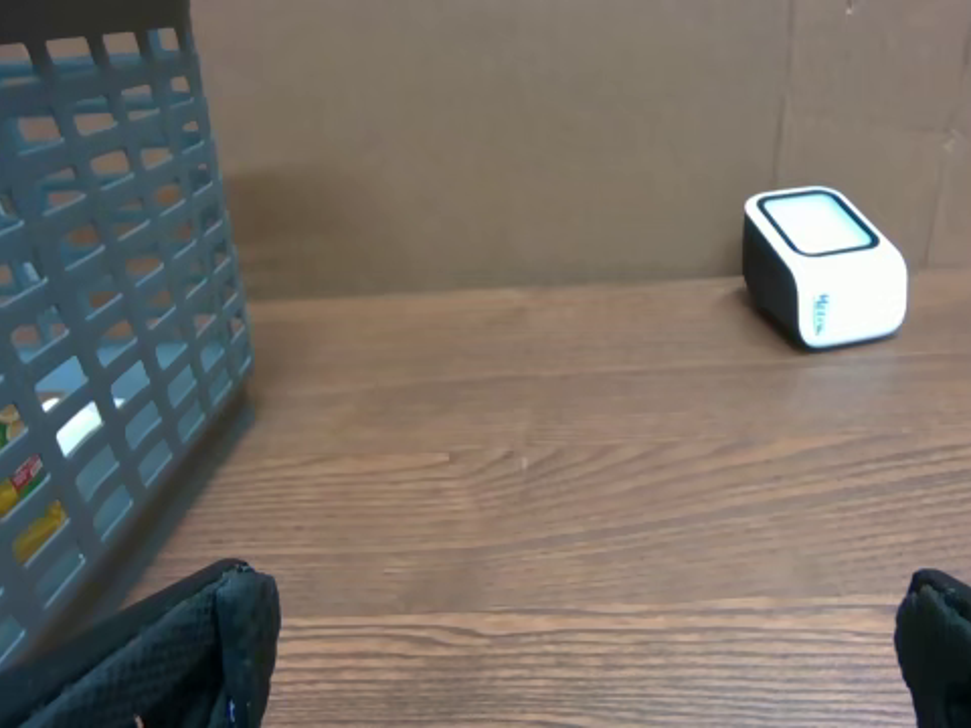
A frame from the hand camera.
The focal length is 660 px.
Q: Please estimate the fingertips' distance from the grey basket @ 90,310. A rough figure will do. Spell it out.
A: Twenty-nine centimetres.
